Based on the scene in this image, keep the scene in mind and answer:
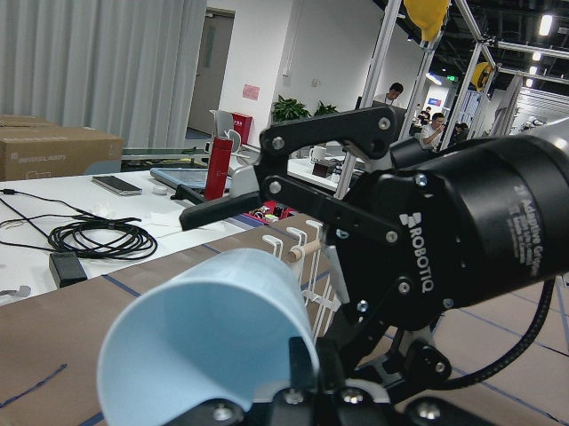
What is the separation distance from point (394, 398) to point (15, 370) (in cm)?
43.5

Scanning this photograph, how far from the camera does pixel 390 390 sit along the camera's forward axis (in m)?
0.20

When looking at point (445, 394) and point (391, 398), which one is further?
point (445, 394)

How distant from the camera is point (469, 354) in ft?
2.31

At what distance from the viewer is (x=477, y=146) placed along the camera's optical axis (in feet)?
0.65

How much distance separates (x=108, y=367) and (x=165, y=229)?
979 mm

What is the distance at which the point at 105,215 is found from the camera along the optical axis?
107.9 cm

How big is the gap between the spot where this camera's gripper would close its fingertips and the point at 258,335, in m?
0.06

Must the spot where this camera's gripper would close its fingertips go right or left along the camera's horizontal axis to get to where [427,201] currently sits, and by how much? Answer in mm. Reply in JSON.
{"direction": "right", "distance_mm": 52}

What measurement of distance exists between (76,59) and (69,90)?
0.28 metres

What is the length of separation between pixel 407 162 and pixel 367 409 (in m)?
0.13

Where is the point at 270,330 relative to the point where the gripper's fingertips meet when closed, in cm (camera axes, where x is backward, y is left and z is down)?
(-5.2, 2.1, 0.2)

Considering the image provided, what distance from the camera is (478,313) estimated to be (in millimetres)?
869

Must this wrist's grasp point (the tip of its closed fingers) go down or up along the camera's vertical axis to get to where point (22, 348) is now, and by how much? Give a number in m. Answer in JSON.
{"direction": "down", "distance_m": 0.100}

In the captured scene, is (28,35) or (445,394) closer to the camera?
(445,394)

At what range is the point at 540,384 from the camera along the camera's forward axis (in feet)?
2.18

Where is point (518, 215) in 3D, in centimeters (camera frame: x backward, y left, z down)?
(-17.5, -9.8, 0.0)

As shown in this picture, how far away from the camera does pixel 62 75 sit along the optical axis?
3.45 m

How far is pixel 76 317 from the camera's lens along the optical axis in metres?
0.56

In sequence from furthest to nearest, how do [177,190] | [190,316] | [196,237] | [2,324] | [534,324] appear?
[177,190]
[196,237]
[2,324]
[534,324]
[190,316]

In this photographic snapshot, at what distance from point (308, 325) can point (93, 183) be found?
4.321 ft

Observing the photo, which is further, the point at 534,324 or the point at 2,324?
the point at 2,324

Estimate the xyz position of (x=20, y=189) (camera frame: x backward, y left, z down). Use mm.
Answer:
(-1126, 728, -69)

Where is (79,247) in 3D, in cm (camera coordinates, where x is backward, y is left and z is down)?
(-89.2, 44.8, 7.0)

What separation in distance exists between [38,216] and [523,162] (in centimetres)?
107.3

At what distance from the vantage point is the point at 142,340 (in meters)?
0.17

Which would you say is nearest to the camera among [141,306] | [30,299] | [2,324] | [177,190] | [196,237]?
[141,306]
